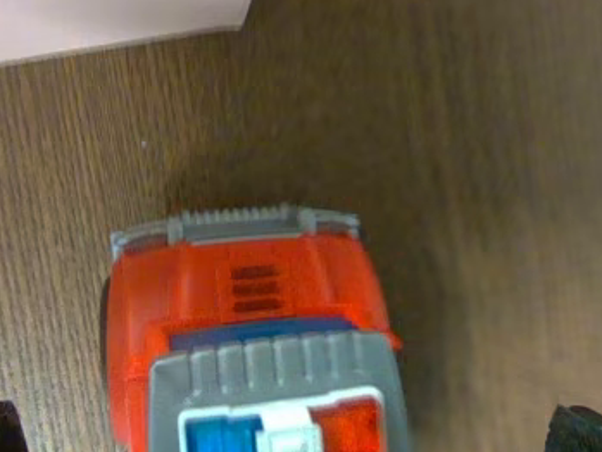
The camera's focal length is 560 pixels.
1. What depth does the camera see point (x=190, y=292) at? Use m. Tell me briefly.
Roughly 0.104 m from the viewpoint.
2. Find the difference in distance from the camera, point (x=54, y=451) versus point (x=226, y=354). Use m. Tell me briefly.
Estimated 0.055 m.
3. How far are point (x=226, y=354) and point (x=190, y=292) from each other? Use m. Tell me briefly.
I'd say 0.021 m.
4. Quick one: point (x=121, y=256) nearer the lens than point (x=525, y=144)?
Yep.
5. Point (x=59, y=16) and point (x=18, y=104): which is further from the camera? Tell me briefly.
That would be point (x=18, y=104).
